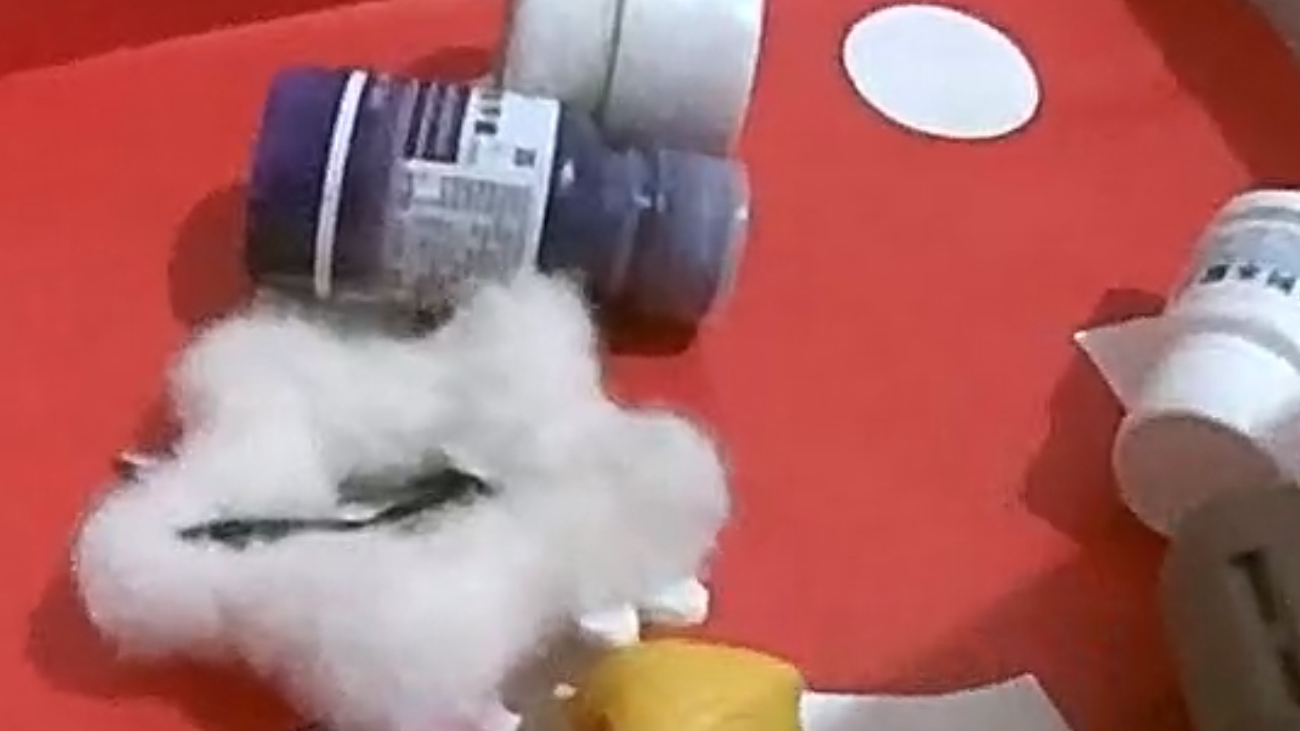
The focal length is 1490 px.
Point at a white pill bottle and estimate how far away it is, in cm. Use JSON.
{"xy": [1257, 343], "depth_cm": 17.1}
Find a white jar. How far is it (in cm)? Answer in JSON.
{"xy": [637, 20], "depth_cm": 17.5}
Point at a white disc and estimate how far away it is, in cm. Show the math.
Location: (941, 74)
Edges: (844, 41), (1038, 105)
Size in the image = sqrt((1038 - 844)**2 + (105 - 41)**2) = 204 px
Actual size ~ 3.3 cm
Depth = focal length * actual size / size in the image = 1490 * 3.3 / 204 = 24.1 cm
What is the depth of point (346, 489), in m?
0.147
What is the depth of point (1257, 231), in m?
0.184
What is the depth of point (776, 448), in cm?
17.8
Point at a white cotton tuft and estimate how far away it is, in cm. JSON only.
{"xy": [407, 501], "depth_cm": 14.7}
